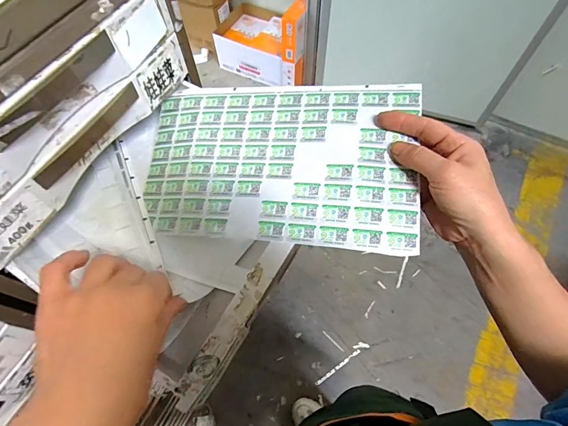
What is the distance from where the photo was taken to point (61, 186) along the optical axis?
1.019ft

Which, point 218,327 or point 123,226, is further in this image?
point 123,226

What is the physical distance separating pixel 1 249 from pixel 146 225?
0.383ft

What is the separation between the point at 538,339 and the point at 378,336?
1.133 metres

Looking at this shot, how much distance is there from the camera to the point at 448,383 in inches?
49.16

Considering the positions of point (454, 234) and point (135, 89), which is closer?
point (454, 234)

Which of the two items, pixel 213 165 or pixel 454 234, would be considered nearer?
pixel 454 234

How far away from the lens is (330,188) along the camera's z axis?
0.315m

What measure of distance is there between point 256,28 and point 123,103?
1.968m

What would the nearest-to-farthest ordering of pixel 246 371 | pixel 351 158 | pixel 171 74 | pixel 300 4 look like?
pixel 351 158 < pixel 171 74 < pixel 246 371 < pixel 300 4

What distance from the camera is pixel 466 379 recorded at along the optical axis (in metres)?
1.308

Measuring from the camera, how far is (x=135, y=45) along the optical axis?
0.313 meters

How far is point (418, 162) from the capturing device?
0.953 feet

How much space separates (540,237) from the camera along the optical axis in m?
1.634

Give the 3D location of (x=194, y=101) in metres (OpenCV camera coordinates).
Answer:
(-0.102, -0.126, 0.386)

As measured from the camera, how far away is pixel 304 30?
1746mm

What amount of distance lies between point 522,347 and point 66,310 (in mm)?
368

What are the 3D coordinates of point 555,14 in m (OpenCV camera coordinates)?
(1.090, -0.796, 1.400)

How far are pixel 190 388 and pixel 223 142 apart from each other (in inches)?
8.99

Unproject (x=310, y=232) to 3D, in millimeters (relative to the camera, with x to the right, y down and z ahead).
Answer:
(23, 18, 305)

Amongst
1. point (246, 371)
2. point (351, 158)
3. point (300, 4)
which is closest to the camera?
point (351, 158)

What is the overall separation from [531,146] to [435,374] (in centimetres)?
141.1

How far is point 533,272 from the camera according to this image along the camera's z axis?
283mm
